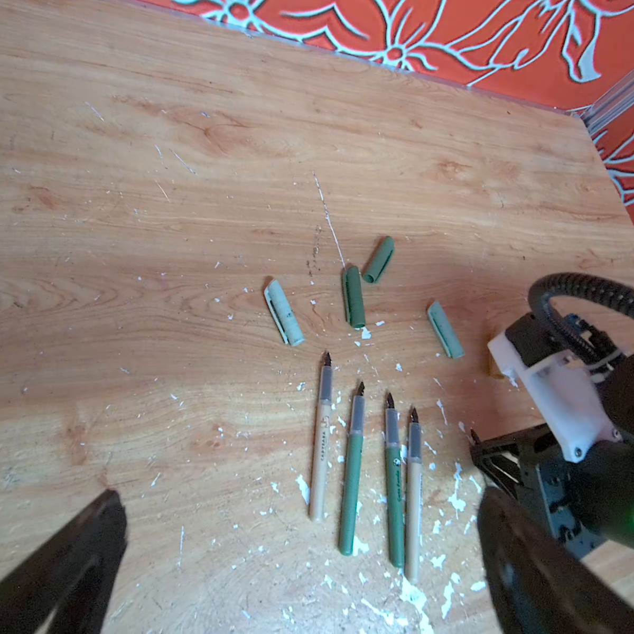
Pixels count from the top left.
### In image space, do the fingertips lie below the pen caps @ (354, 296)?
Yes.

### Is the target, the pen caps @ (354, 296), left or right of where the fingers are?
Should be right.

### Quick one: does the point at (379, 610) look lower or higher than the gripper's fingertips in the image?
The point at (379, 610) is lower in the image.

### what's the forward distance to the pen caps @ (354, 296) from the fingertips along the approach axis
Looks like 24.7 cm.

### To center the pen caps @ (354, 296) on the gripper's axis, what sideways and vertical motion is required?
Go 6.0 cm right and 5.9 cm down.

